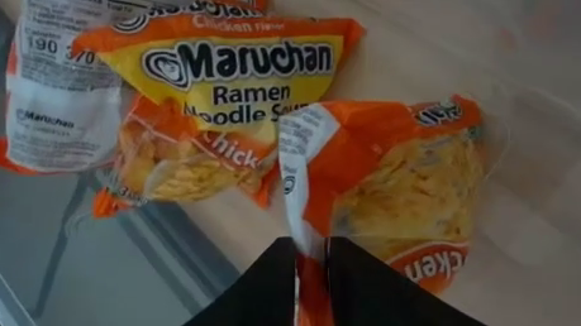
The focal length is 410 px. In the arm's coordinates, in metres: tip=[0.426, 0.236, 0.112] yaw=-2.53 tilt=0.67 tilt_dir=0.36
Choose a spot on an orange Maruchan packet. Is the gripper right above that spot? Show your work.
Orange Maruchan packet: pixel (393, 188)
Where the gripper would land: (443, 192)
Offset right in the image ≈ 0.010 m, ignoring height (the point only appears left of the landing spot because of the viewpoint)
Offset up in the image ≈ 0.016 m
Image right, in the arm's axes = (cos(yaw), sin(yaw)) = (cos(-2.53), sin(-2.53)) = (-0.819, -0.574)
Image up, in the arm's axes = (-sin(yaw), cos(yaw)) = (0.574, -0.819)
Move = offset right × image right + offset up × image up = 0.010 × (-0.819, -0.574) + 0.016 × (0.574, -0.819) = (0.001, -0.019) m
New position = tip + move = (0.426, 0.236) + (0.001, -0.019) = (0.427, 0.217) m
Length of the move = √(0.001² + (-0.019)²) = 0.019 m
Lined up (within 0.02 m)? 0.019 < 0.02, so yes
